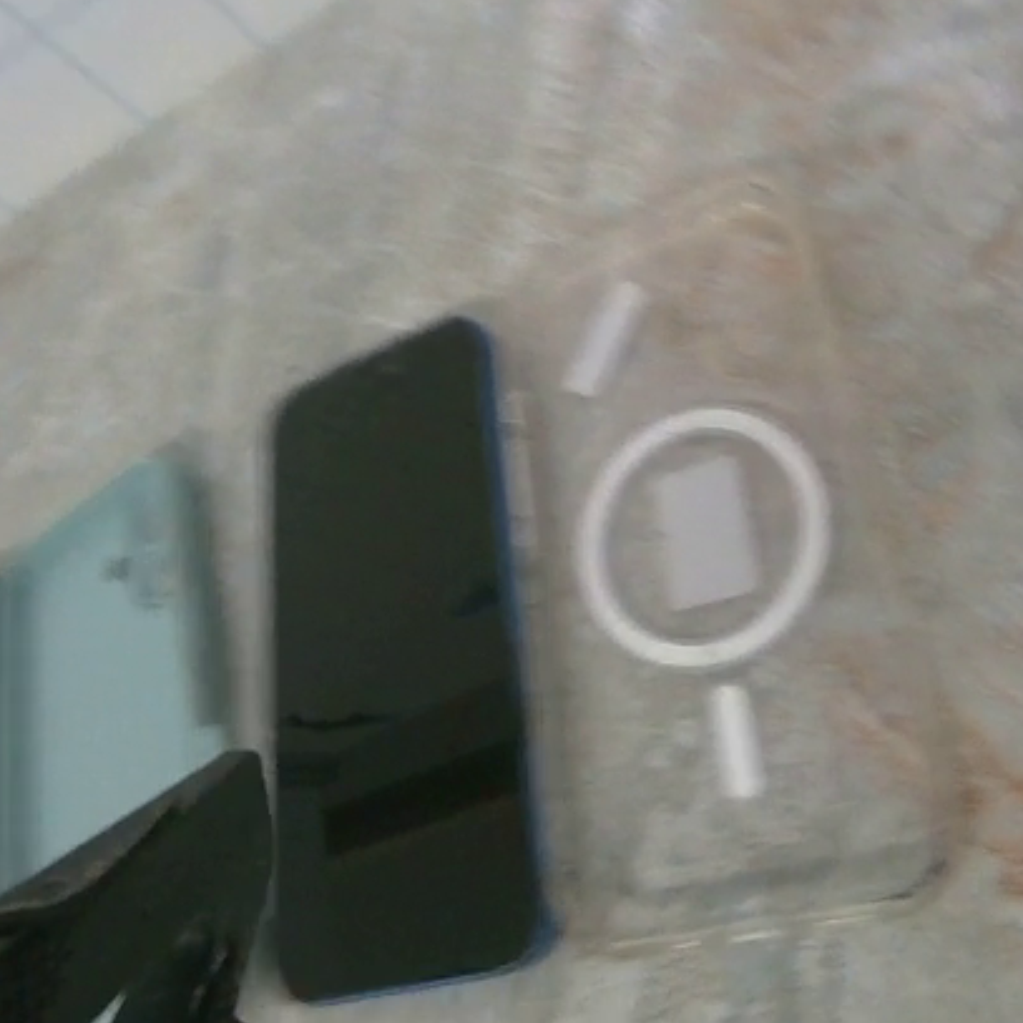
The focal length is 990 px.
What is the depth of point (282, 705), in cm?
22.7
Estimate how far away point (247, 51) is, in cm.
37.4
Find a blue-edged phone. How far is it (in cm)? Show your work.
Location: (403, 657)
Edge pixels: (357, 360), (419, 985)
Apparent size = √((419 - 357)² + (985 - 360)²) = 628 px
True size ≈ 14.5 cm
Distance from the camera = focal length · true size / apparent size = 990 · 14.5 / 628 = 22.9 cm
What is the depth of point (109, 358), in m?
0.325
